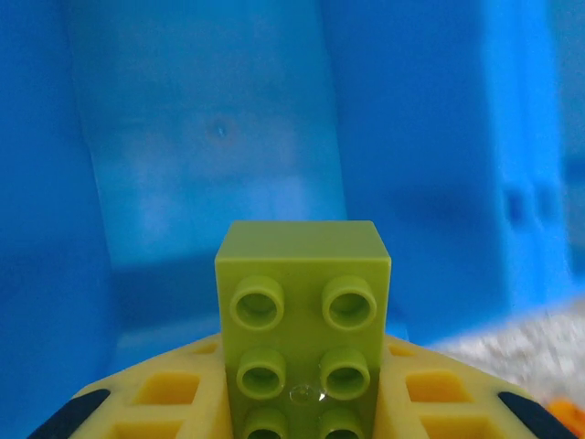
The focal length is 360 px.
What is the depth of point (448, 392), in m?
0.07
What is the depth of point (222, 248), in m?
0.07
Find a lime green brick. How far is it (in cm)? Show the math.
Position in the image: (303, 285)
Edge pixels: (222, 330), (383, 330)
Size in the image = 383 − 222 = 161 px
True size ≈ 3.0 cm
Distance from the camera = focal length × true size / size in the image = 360 × 3.0 / 161 = 6.7 cm
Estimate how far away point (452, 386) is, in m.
0.07
